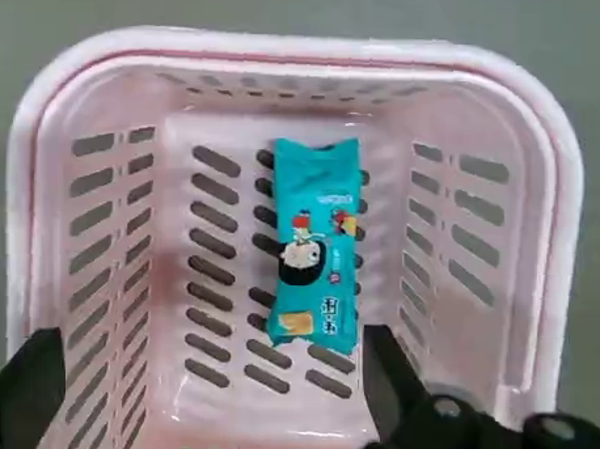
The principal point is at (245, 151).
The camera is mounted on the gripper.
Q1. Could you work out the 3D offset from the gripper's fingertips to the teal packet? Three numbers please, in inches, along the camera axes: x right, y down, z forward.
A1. 2.0, -1.5, 5.5

